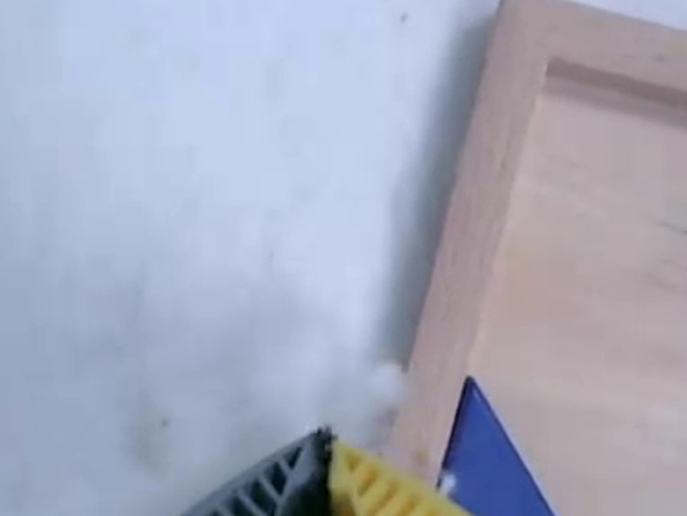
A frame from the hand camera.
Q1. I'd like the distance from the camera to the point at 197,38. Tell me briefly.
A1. The point at 197,38 is at a depth of 14.6 centimetres.

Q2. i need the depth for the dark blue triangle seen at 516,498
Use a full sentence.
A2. Along the camera's viewing axis, the dark blue triangle seen at 516,498 is 13.5 centimetres out.

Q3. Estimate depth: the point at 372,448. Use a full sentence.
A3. Along the camera's viewing axis, the point at 372,448 is 14.1 centimetres out.

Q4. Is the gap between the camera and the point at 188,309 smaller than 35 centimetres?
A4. Yep

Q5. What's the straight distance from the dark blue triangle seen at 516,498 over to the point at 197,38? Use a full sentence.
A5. The Euclidean distance from the dark blue triangle seen at 516,498 to the point at 197,38 measures 9.7 centimetres.

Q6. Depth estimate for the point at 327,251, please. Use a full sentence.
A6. The distance from the camera to the point at 327,251 comes out to 14.4 centimetres.

